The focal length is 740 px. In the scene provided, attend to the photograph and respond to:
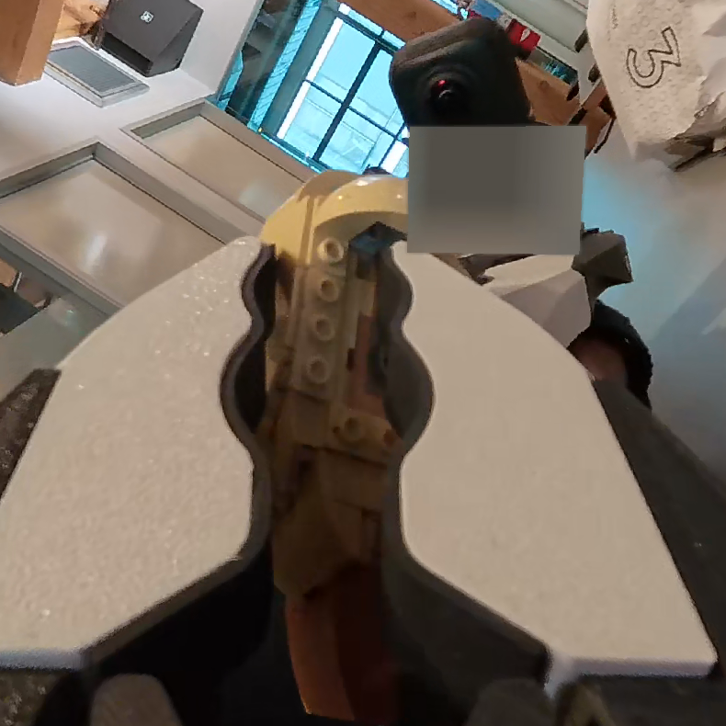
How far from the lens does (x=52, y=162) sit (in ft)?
10.492

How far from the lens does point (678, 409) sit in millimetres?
306

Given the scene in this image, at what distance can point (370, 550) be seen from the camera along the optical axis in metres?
0.128

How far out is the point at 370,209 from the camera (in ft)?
0.435

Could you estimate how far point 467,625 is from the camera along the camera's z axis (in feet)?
0.231

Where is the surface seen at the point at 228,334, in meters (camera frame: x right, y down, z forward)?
(-0.019, -0.004, 0.100)

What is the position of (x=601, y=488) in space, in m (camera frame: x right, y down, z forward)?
(0.025, 0.013, 0.083)

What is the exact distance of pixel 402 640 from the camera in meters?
0.081

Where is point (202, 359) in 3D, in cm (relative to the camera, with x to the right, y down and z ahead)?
(-2.2, -0.1, 9.6)

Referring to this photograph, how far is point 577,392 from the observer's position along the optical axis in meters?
0.095

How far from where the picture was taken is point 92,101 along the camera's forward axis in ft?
12.374

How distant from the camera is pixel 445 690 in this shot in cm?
7.9
